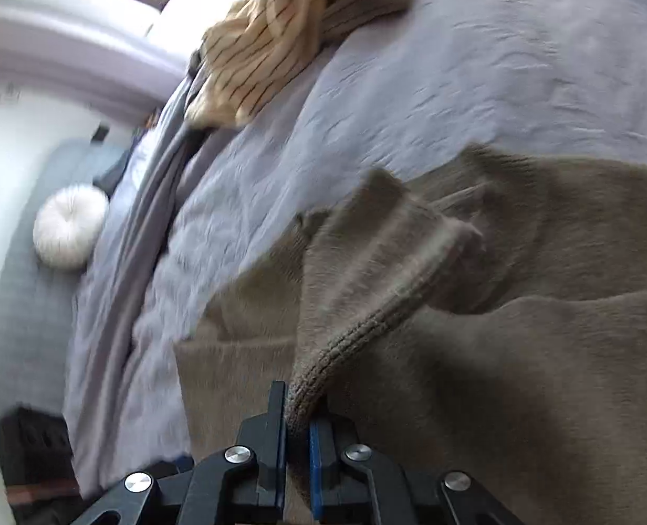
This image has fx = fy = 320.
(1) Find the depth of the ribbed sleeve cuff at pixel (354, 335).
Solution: approximately 92 millimetres
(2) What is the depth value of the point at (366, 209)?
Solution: approximately 132 millimetres
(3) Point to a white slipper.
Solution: I can't see the white slipper here.
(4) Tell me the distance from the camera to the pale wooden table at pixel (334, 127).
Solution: I can't tell, because I don't see any pale wooden table.
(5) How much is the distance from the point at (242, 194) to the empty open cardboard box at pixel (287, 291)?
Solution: I don't see the empty open cardboard box anywhere in the frame.
